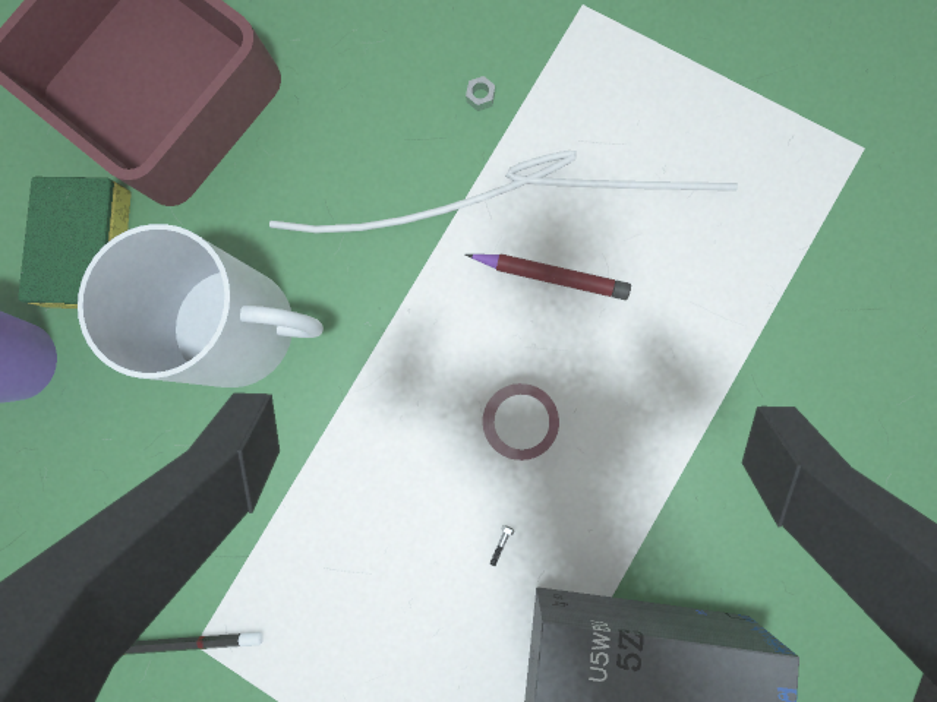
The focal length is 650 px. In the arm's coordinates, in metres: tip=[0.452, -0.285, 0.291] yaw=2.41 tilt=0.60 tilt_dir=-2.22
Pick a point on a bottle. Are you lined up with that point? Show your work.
Bottle: at (520, 421)
Where the gripper would land if it went straight down: (509, 423)
Error right in the picture ≈ 0.006 m
Error up in the picture ≈ 0.001 m
Picture right, in the arm's axes = (cos(yaw), sin(yaw)) = (cos(2.41), sin(2.41)) = (-0.744, 0.668)
Picture up, in the arm's axes = (-sin(yaw), cos(yaw)) = (-0.668, -0.744)
Move = error right × picture right + error up × picture up = 0.006 × (-0.744, 0.668) + 0.001 × (-0.668, -0.744) = (-0.005, 0.003) m
Goal = tip + move = (0.452, -0.285) + (-0.005, 0.003) = (0.447, -0.282) m
Distance to move = √((-0.005)² + 0.003²) = 0.006 m
Lined up (within 0.02 m)? 0.006 < 0.02, so yes
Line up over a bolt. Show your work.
Bolt: at (501, 544)
Where the gripper would land if it went straight down: (509, 423)
Error right in the picture ≈ -0.004 m
Error up in the picture ≈ -0.080 m
Picture right, in the arm's axes = (cos(yaw), sin(yaw)) = (cos(2.41), sin(2.41)) = (-0.744, 0.668)
Picture up, in the arm's axes = (-sin(yaw), cos(yaw)) = (-0.668, -0.744)
Move = error right × picture right + error up × picture up = -0.004 × (-0.744, 0.668) + (-0.080) × (-0.668, -0.744) = (0.056, 0.057) m
Goal = tip + move = (0.452, -0.285) + (0.056, 0.057) = (0.508, -0.228) m
Distance to move = √(0.056² + 0.057²) = 0.080 m
Lined up before moving (within 0.02 m)? 0.080 ≥ 0.02, so no
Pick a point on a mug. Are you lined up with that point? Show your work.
Mug: at (179, 309)
Where the gripper would land if it went straight down: (509, 423)
Error right in the picture ≈ -0.237 m
Error up in the picture ≈ 0.076 m
Picture right, in the arm's axes = (cos(yaw), sin(yaw)) = (cos(2.41), sin(2.41)) = (-0.744, 0.668)
Picture up, in the arm's axes = (-sin(yaw), cos(yaw)) = (-0.668, -0.744)
Move = error right × picture right + error up × picture up = -0.237 × (-0.744, 0.668) + 0.076 × (-0.668, -0.744) = (0.126, -0.215) m
Goal = tip + move = (0.452, -0.285) + (0.126, -0.215) = (0.578, -0.500) m
Distance to move = √(0.126² + (-0.215)²) = 0.249 m
Lined up (within 0.02 m)? 0.249 ≥ 0.02, so no
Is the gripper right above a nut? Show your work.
Nut: at (480, 101)
Where the gripper would land if it went straight down: (509, 423)
Error right in the picture ≈ -0.024 m
Error up in the picture ≈ 0.227 m
Picture right, in the arm's axes = (cos(yaw), sin(yaw)) = (cos(2.41), sin(2.41)) = (-0.744, 0.668)
Picture up, in the arm's axes = (-sin(yaw), cos(yaw)) = (-0.668, -0.744)
Move = error right × picture right + error up × picture up = -0.024 × (-0.744, 0.668) + 0.227 × (-0.668, -0.744) = (-0.134, -0.185) m
Goal = tip + move = (0.452, -0.285) + (-0.134, -0.185) = (0.318, -0.470) m
Distance to move = √((-0.134)² + (-0.185)²) = 0.228 m
Lined up (within 0.02 m)? 0.228 ≥ 0.02, so no
